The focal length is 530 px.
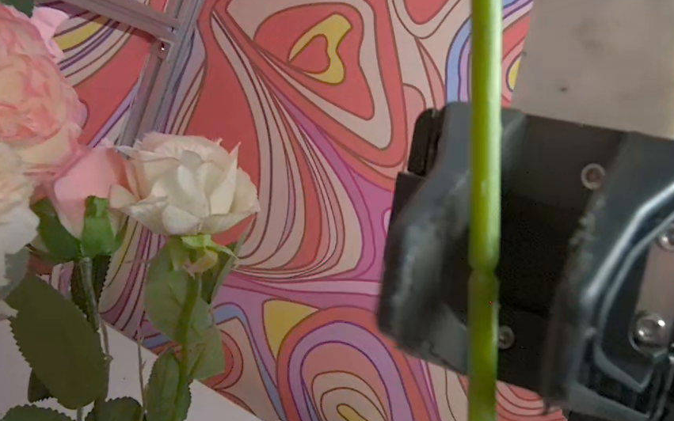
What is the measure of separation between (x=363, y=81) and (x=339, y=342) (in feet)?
1.271

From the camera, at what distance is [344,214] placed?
0.866 m

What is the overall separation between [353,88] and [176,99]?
0.299 meters

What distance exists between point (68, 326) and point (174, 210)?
0.235ft

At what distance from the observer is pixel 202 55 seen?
0.948 meters

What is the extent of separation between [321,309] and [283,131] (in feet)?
0.886

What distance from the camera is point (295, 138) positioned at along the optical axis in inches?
35.11

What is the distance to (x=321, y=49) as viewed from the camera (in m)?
0.867

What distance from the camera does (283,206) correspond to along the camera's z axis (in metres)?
0.907

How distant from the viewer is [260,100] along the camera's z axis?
2.992ft

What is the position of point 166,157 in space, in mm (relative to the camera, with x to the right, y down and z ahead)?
(-84, -24, 318)

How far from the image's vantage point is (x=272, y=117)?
906 mm

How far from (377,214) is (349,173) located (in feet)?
0.240

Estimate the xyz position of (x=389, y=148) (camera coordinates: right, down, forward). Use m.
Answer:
(0.086, -0.086, 0.833)

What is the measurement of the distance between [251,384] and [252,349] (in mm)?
59

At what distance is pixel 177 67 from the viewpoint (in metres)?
0.952

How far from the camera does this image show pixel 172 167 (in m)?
0.312

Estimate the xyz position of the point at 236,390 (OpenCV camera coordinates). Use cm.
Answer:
(-16.5, 29.6, 96.6)
